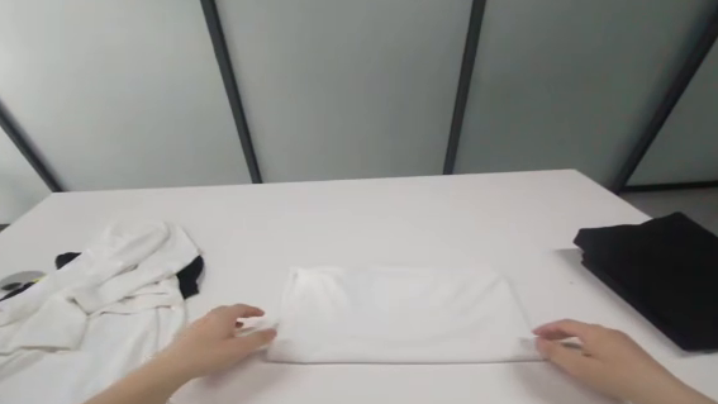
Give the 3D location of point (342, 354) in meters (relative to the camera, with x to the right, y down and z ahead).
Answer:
(-0.020, 0.228, 0.410)

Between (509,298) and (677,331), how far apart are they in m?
0.198

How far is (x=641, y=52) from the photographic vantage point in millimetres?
1950

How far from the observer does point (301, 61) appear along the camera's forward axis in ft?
6.172

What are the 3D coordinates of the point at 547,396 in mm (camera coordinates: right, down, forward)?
(200, 266, 359)

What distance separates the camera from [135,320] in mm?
476

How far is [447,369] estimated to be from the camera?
0.396 m

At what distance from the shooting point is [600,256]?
0.583 meters

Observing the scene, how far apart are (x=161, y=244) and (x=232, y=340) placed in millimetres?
381

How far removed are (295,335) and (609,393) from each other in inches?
13.08

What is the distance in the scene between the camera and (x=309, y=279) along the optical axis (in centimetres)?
53.8

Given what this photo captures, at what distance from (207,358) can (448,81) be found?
6.470 ft

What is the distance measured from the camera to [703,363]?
0.411 metres

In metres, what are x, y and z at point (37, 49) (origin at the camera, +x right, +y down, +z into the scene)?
(-1.266, -0.754, 1.821)

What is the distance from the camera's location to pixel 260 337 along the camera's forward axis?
0.366m

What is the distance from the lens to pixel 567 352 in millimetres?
352

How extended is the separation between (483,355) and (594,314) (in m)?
0.181
